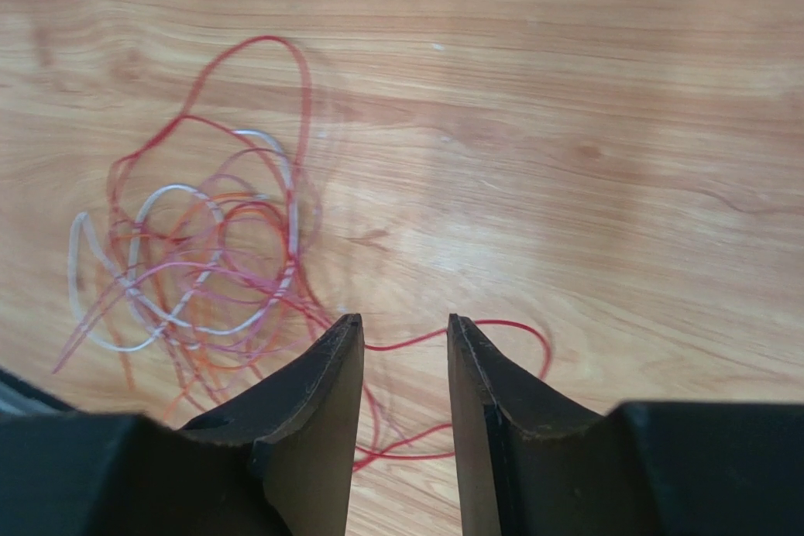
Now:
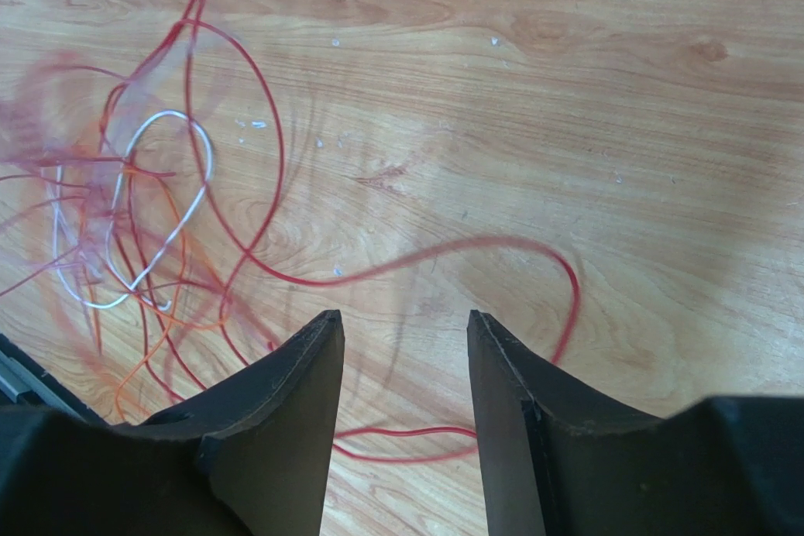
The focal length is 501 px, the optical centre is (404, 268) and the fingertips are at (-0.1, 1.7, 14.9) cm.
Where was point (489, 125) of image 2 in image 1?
[447, 199]
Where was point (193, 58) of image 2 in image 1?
[195, 142]
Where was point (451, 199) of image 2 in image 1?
[425, 252]
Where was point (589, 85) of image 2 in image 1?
[514, 172]
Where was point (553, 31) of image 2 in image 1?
[486, 133]
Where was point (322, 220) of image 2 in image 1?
[324, 271]
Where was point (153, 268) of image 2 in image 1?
[177, 314]
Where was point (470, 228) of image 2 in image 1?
[441, 272]
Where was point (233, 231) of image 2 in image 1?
[251, 281]
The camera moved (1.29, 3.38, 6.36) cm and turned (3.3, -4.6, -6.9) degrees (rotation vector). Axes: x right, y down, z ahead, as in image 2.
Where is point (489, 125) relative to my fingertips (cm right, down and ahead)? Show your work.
Match in image 1: (447, 199)
Lens distortion: small
Corrected for the turn = (447, 199) rotated by (-3.3, 4.6, 6.9) degrees = (494, 236)
Parallax in y = 236 − 125 = 111 px
Pixels from centre = 236 − 268 = -32 px
Depth = (focal length × move down − pixels from centre × move ahead) ÷ parallax = (501 × 3.38 − (-32) × 6.36) ÷ 111 = (1693.38 − (-203.52)) ÷ 111 = 1896.9 ÷ 111 = 17.1 cm
Right of the camera = (x − centre x) × depth ÷ focal length = (489 − 404) × 17.1 ÷ 501 = 2.9 cm
Down from the camera = (y − centre y) × depth ÷ focal length = (125 − 268) × 17.1 ÷ 501 = -4.9 cm
From the fingertips = (right, down, depth) − fingertips = (2.9, -4.9, 17.1) − (-0.1, 1.7, 14.9) = (3.0, -6.6, 2.2) cm
Between the fingers? no
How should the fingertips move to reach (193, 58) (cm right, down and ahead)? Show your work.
Match in image 1: (195, 142)
Lens distortion: small
Corrected for the turn = (195, 142) rotated by (-3.3, 4.6, 6.9) degrees = (257, 155)
Parallax in y = 155 − 58 = 97 px
Pixels from centre = 155 − 268 = -113 px
Depth = (focal length × move down − pixels from centre × move ahead) ÷ parallax = (501 × 3.38 − (-113) × 6.36) ÷ 97 = (1693.38 − (-718.68)) ÷ 97 = 2412.06 ÷ 97 = 24.9 cm
Right of the camera ≈ -10.6 cm
Down from the camera ≈ -10.5 cm
From the fingertips = (right, down, depth) − fingertips = (-10.6, -10.5, 24.9) − (-0.1, 1.7, 14.9) = (-10.5, -12.2, 10.0) cm
Between the fingers? no
